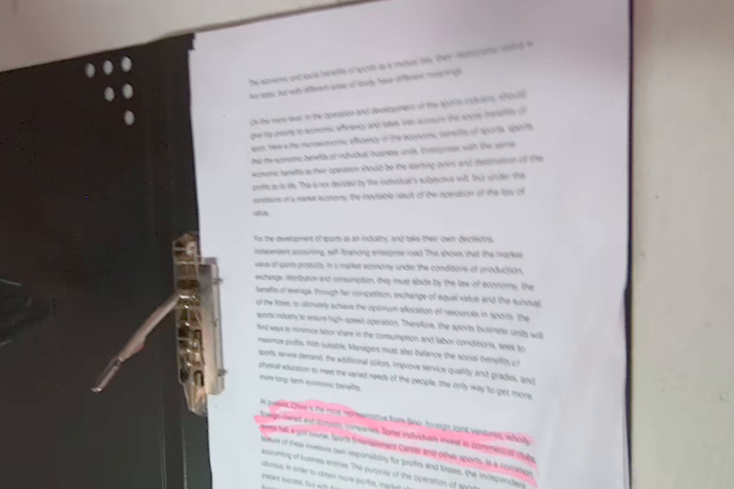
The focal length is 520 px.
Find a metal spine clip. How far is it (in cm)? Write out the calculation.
Location: (198, 284)
Edge pixels: (194, 232), (203, 414)
Size in pixels = √((203 - 194)² + (414 - 232)²) = 182 px
Actual size ≈ 10.0 cm
Distance = focal length × actual size / size in pixels = 520 × 10.0 / 182 = 28.6 cm
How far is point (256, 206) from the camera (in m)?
0.28
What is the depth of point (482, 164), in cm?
23.6
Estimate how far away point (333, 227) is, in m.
0.27
